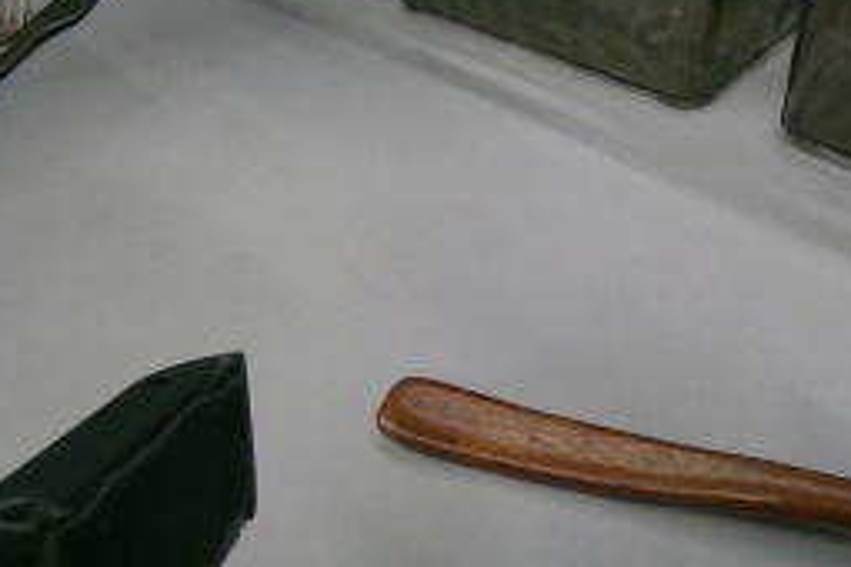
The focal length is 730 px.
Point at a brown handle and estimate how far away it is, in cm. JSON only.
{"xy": [448, 421], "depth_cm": 15.4}
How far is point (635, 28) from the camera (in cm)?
22.1
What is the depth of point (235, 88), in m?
0.276
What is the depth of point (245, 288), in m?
0.200
